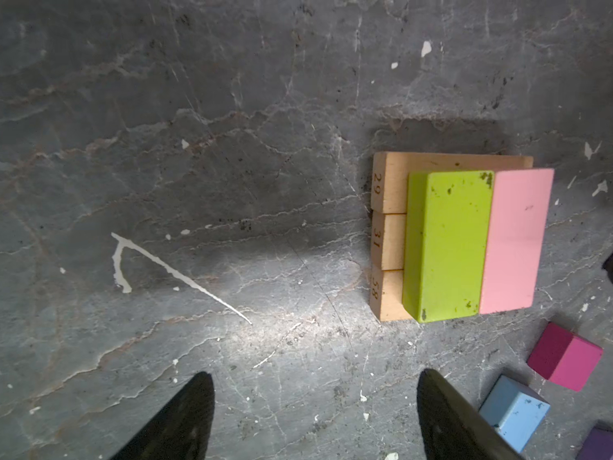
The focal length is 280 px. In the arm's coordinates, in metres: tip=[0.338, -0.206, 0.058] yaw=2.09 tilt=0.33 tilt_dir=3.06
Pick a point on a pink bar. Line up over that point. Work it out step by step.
Pink bar: at (517, 241)
Spot straight below the gripper: (295, 320)
Offset right in the image ≈ 0.096 m
Offset up in the image ≈ 0.041 m
Image right, in the arm's axes = (cos(yaw), sin(yaw)) = (cos(2.09), sin(2.09)) = (-0.496, 0.868)
Image up, in the arm's axes = (-sin(yaw), cos(yaw)) = (-0.868, -0.496)
Move = offset right × image right + offset up × image up = 0.096 × (-0.496, 0.868) + 0.041 × (-0.868, -0.496) = (-0.083, 0.063) m
Goal = tip + move = (0.338, -0.206) + (-0.083, 0.063) = (0.255, -0.143) m
Distance to move = √((-0.083)² + 0.063²) = 0.104 m
Lined up to begin with (within 0.02 m)? 0.104 ≥ 0.02, so no
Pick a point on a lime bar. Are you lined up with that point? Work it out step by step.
Lime bar: at (447, 245)
Spot straight below the gripper: (295, 320)
Offset right in the image ≈ 0.061 m
Offset up in the image ≈ 0.041 m
Image right, in the arm's axes = (cos(yaw), sin(yaw)) = (cos(2.09), sin(2.09)) = (-0.496, 0.868)
Image up, in the arm's axes = (-sin(yaw), cos(yaw)) = (-0.868, -0.496)
Move = offset right × image right + offset up × image up = 0.061 × (-0.496, 0.868) + 0.041 × (-0.868, -0.496) = (-0.066, 0.033) m
Goal = tip + move = (0.338, -0.206) + (-0.066, 0.033) = (0.272, -0.173) m
Distance to move = √((-0.066)² + 0.033²) = 0.074 m
Lined up (within 0.02 m)? 0.074 ≥ 0.02, so no
